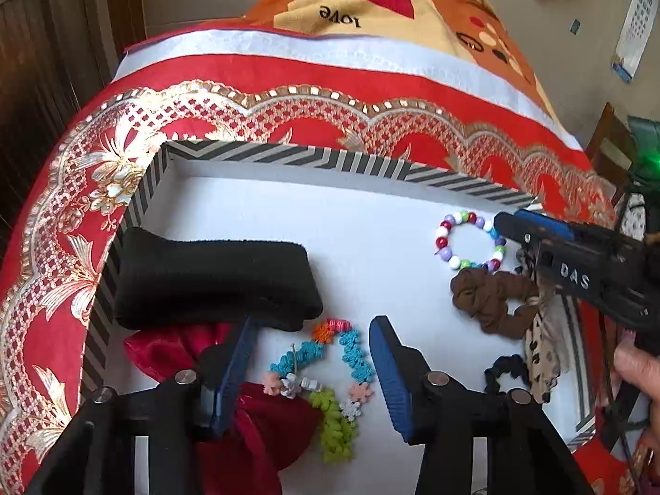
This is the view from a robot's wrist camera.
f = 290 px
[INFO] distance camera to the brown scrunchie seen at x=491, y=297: 0.16 m.
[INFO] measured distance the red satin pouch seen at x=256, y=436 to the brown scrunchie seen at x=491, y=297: 0.16 m.
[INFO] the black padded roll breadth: 0.04 m.
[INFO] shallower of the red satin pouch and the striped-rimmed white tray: The red satin pouch.
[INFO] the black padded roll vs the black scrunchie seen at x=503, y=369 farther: The black scrunchie.
